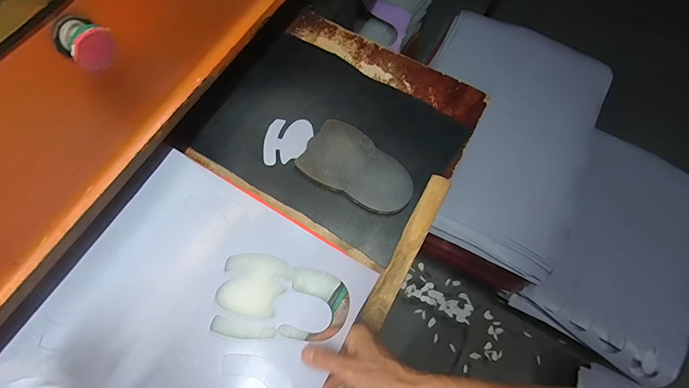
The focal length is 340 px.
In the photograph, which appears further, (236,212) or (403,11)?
(403,11)

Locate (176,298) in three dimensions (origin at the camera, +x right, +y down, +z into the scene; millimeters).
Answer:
(-224, 140, 452)

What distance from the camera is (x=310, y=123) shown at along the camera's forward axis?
1.961 ft

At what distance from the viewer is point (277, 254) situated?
0.479 meters

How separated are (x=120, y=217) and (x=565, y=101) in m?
1.786

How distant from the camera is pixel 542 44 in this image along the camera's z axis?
1.394 meters

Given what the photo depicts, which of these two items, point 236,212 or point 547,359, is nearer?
point 236,212

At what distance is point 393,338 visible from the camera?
51.47 inches

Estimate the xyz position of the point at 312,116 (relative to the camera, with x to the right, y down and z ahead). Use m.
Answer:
(-0.057, -0.138, 0.602)

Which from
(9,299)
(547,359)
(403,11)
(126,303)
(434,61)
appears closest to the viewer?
(9,299)

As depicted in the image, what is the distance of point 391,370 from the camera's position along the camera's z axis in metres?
0.371

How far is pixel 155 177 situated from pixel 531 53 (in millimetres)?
1553

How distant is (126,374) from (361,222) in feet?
1.195

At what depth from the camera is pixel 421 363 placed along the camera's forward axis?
128.7cm

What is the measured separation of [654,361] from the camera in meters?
1.192

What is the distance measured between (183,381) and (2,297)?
218 millimetres

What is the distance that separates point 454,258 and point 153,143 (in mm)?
1012

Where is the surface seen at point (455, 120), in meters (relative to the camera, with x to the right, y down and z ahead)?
(0.201, -0.134, 0.615)

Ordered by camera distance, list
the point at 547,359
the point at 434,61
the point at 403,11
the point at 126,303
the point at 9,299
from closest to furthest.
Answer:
the point at 9,299 → the point at 126,303 → the point at 403,11 → the point at 547,359 → the point at 434,61

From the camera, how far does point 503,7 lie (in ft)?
4.819

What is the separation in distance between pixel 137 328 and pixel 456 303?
49.79 inches

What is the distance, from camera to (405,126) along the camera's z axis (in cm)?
60.6

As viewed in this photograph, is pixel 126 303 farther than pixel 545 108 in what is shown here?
No
